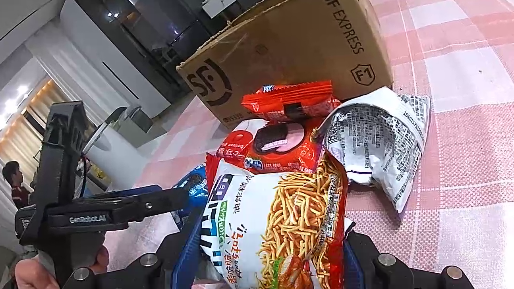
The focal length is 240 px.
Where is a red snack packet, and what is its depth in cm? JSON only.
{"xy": [311, 99], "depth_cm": 16.5}
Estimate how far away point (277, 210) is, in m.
0.089
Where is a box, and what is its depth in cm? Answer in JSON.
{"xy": [315, 29], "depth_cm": 17.1}
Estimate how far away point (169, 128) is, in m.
2.858
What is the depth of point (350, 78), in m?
0.194
